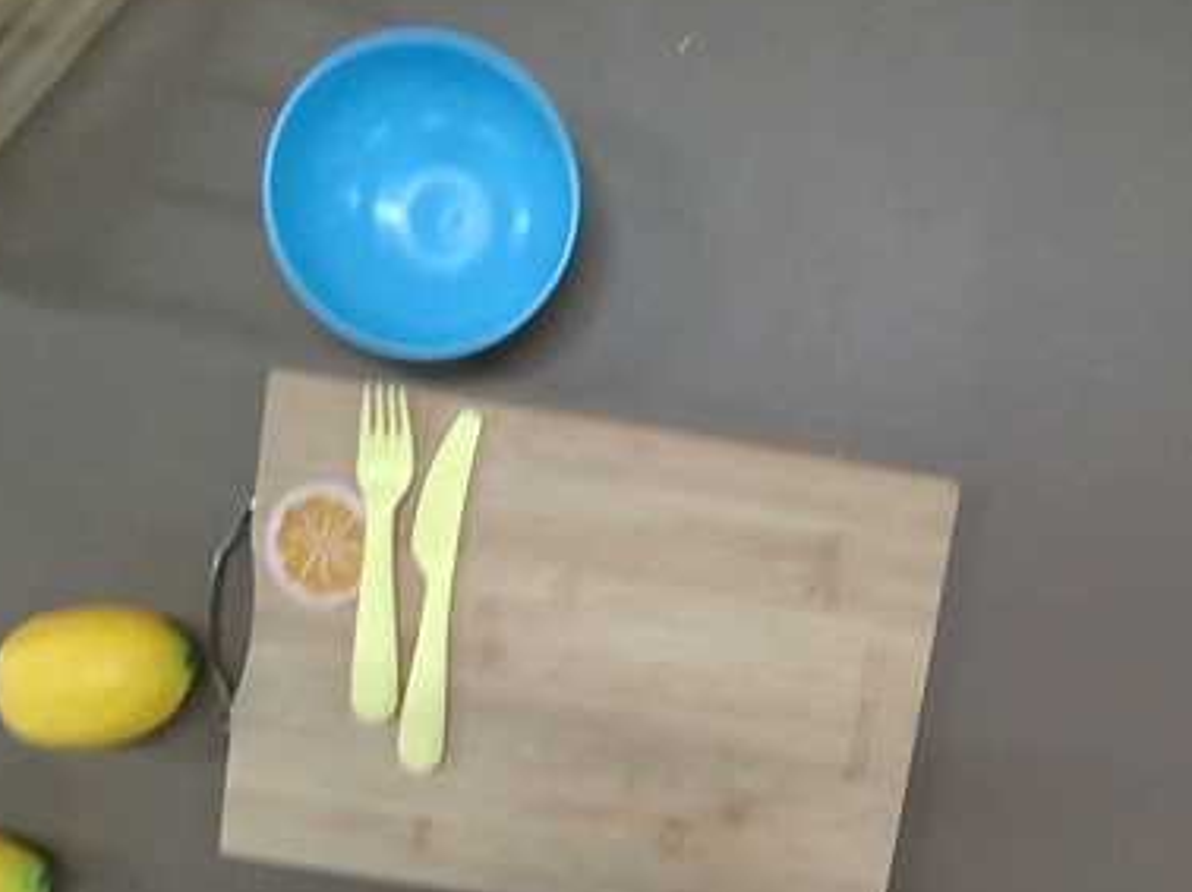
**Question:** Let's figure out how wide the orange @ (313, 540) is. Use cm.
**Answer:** 5 centimetres

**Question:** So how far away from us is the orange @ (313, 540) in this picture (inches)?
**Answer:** 23 inches

